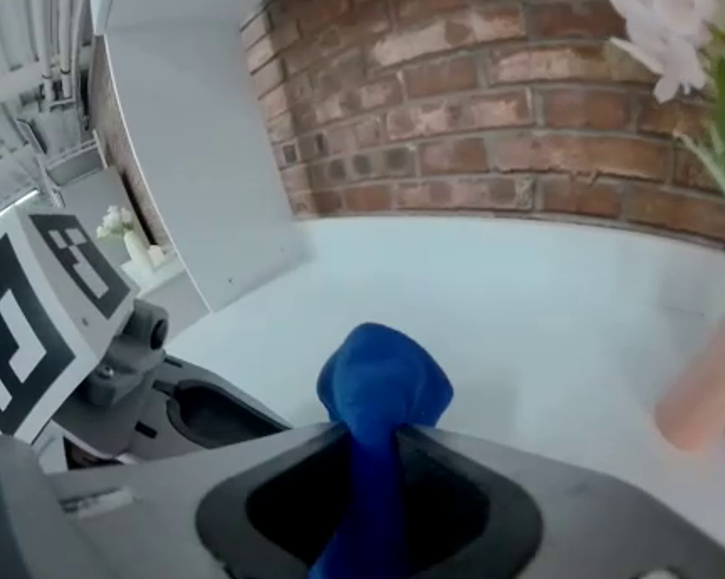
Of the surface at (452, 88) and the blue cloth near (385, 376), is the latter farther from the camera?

no

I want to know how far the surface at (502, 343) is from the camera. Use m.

0.224

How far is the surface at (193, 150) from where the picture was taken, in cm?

34.6

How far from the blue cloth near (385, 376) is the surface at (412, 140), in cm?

38.7

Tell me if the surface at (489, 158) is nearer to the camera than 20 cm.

no

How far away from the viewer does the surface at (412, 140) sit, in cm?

36.9

